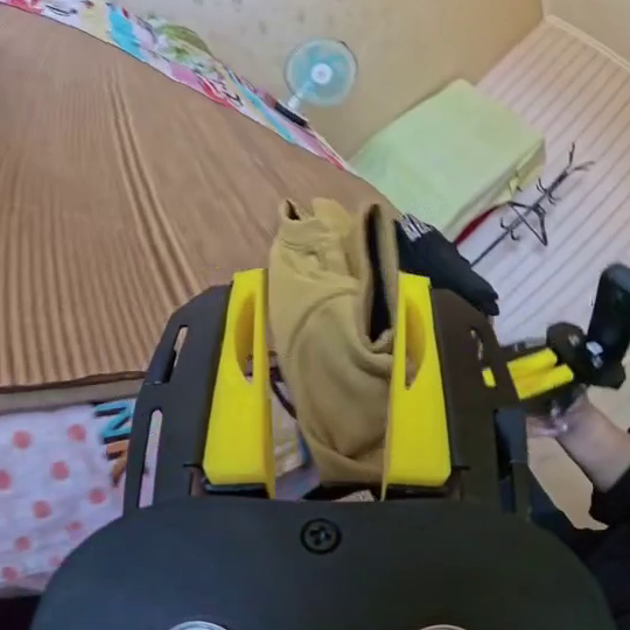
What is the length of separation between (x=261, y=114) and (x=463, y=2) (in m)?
2.174

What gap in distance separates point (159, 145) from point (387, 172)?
256.3cm

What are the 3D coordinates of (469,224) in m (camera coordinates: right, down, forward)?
(1.380, -0.788, 2.660)

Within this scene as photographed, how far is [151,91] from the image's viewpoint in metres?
0.590

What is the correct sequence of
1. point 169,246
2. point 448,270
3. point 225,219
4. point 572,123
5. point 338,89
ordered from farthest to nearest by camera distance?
point 572,123
point 338,89
point 448,270
point 225,219
point 169,246

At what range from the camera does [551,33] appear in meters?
2.015

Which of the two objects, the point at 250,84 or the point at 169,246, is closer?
the point at 169,246

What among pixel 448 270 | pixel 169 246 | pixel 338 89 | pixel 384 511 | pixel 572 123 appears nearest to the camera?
pixel 384 511

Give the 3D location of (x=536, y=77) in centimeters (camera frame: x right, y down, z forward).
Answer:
(216.6, -228.5, 222.1)

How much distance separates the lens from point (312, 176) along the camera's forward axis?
39.80 inches

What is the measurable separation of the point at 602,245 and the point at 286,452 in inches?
123.01

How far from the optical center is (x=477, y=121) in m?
2.293

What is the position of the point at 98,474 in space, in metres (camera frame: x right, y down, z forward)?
(-0.124, 0.093, 0.155)

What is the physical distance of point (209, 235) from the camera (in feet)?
1.267

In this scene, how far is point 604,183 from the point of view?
2.007 meters

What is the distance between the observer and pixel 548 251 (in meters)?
2.381

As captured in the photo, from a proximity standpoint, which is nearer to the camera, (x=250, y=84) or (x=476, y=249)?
(x=250, y=84)

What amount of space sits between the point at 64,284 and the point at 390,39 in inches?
105.24

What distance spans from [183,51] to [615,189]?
3298mm

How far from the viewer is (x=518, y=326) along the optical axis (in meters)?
2.573

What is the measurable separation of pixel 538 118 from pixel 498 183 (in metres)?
0.977

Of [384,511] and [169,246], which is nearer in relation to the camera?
[384,511]

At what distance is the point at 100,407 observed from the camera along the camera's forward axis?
0.174m
